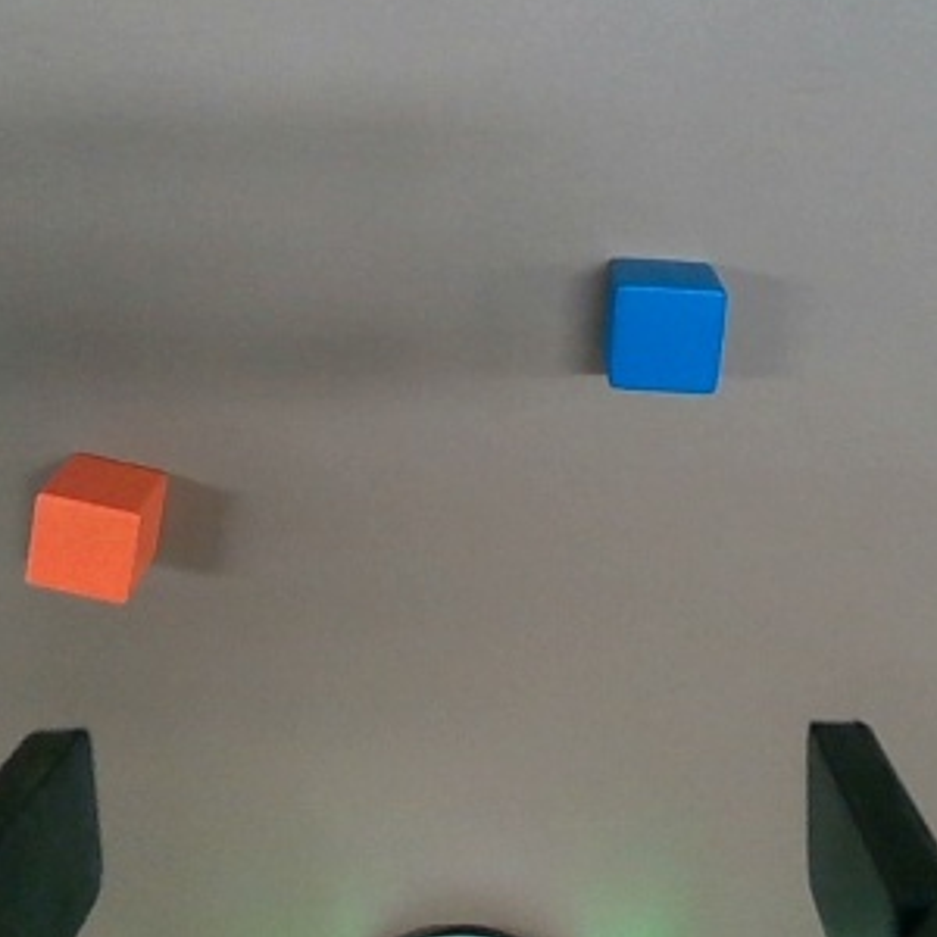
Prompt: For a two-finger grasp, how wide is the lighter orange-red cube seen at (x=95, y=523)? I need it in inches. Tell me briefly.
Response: The width across the lighter orange-red cube seen at (x=95, y=523) works out to 2.3 in.

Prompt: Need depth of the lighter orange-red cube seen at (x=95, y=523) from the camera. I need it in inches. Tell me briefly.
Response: Looking through the camera, the lighter orange-red cube seen at (x=95, y=523) is about 22.3 in away.

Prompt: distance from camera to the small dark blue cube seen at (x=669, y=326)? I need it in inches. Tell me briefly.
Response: The small dark blue cube seen at (x=669, y=326) lies at roughly 21.1 in from the camera.

